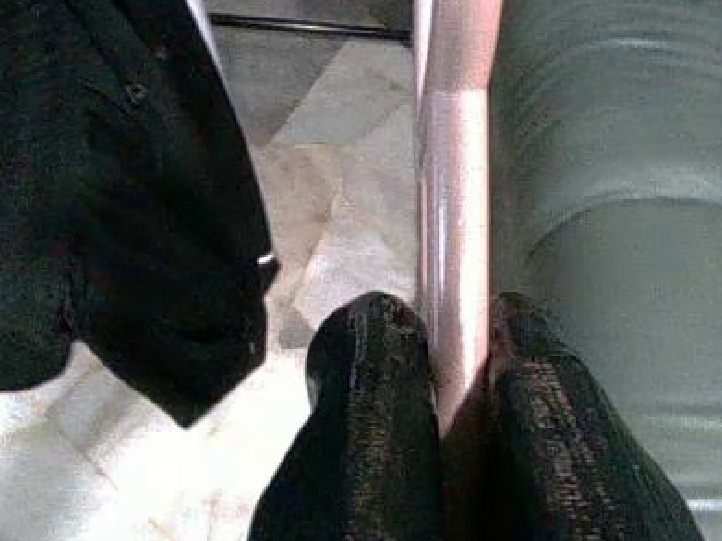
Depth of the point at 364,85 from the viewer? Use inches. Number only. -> 40.2
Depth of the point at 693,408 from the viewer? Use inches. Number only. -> 16.7
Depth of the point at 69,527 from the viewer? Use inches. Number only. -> 28.5
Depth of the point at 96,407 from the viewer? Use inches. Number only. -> 30.8
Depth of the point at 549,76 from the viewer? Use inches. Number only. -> 22.4
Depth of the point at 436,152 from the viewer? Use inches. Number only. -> 3.2
